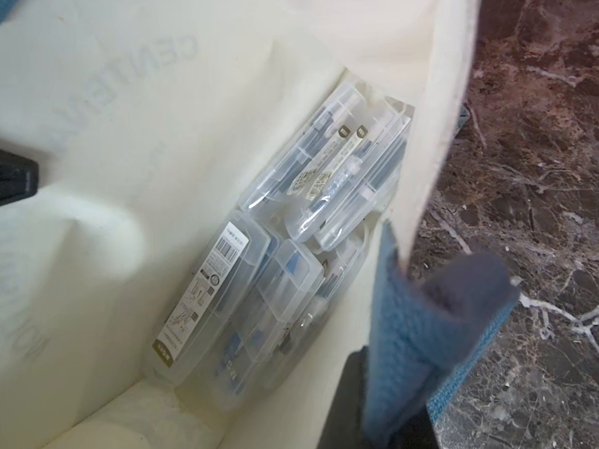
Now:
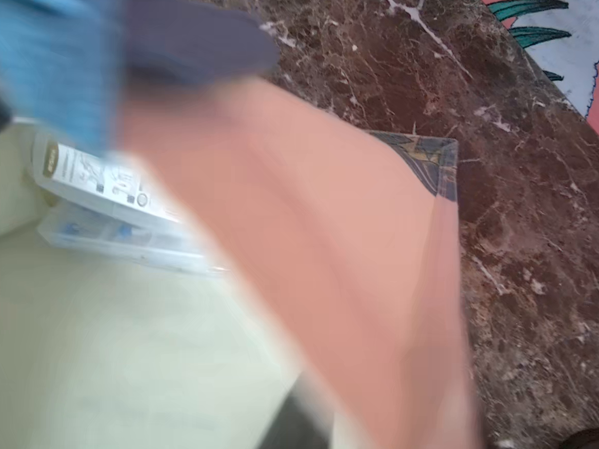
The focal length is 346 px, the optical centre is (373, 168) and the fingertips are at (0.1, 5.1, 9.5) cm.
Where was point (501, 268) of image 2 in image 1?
[564, 60]
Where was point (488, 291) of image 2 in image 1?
[560, 91]
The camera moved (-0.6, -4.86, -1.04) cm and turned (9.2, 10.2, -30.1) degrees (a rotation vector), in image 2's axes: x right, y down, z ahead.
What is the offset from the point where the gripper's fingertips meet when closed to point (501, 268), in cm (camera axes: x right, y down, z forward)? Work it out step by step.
Match in image 1: (564, 60)
Lens distortion: small, but non-square pixels can throw off triangulation
Depth by eye: about 32.9 cm
Right of the camera: about 12.2 cm
Down from the camera: about 8.9 cm
From the fingertips = (right, down, depth) - fingertips = (12.2, 8.9, 32.9) - (0.1, 5.1, 9.5) = (12.1, 3.8, 23.4) cm
Between the fingers? no
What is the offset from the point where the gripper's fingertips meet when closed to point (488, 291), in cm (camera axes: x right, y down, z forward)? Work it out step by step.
Match in image 1: (560, 91)
Lens distortion: small, but non-square pixels can throw off triangulation
Depth by eye: about 32.2 cm
Right of the camera: about 10.8 cm
Down from the camera: about 10.7 cm
From the fingertips = (right, down, depth) - fingertips = (10.8, 10.7, 32.2) - (0.1, 5.1, 9.5) = (10.7, 5.6, 22.7) cm
Between the fingers? no
